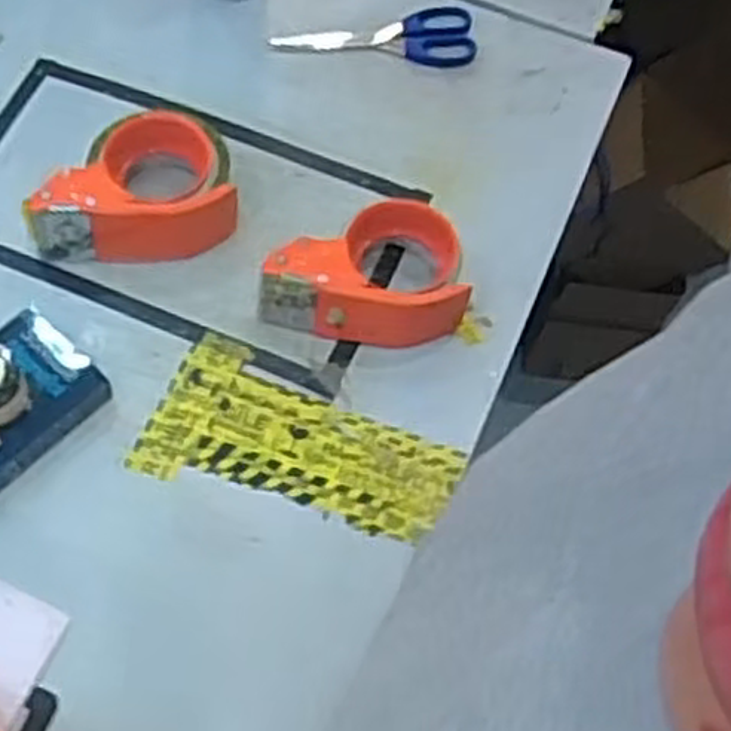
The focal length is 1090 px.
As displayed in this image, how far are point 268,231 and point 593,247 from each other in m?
0.649

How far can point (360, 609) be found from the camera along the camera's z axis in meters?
0.702

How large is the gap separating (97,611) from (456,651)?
1.393 feet

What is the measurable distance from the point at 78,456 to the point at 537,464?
18.23 inches

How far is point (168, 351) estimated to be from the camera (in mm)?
779

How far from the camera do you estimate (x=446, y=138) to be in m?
0.881

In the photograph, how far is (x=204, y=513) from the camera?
2.367 feet

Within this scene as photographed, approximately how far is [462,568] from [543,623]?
0.053m

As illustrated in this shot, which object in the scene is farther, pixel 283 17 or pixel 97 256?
pixel 283 17

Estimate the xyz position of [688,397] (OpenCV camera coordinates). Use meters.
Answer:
(0.087, 0.009, 0.297)

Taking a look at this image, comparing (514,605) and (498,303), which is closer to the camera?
(514,605)

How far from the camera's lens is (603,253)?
53.84 inches

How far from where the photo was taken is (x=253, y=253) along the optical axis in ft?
2.659

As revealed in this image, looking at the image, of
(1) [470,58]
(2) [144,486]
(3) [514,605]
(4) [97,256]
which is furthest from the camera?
(1) [470,58]

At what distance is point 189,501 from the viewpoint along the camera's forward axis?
0.726 meters

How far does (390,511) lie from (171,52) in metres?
0.447

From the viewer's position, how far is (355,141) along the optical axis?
34.38 inches

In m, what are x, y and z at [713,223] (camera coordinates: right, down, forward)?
(0.419, -0.172, 1.334)

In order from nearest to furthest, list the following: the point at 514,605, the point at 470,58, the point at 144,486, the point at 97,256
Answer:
the point at 514,605 → the point at 144,486 → the point at 97,256 → the point at 470,58

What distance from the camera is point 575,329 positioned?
146.6 cm

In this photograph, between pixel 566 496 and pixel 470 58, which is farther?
pixel 470 58

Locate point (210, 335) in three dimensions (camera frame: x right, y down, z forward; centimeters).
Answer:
(-11.3, -2.2, 78.4)

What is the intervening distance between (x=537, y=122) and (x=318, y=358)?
11.20 inches
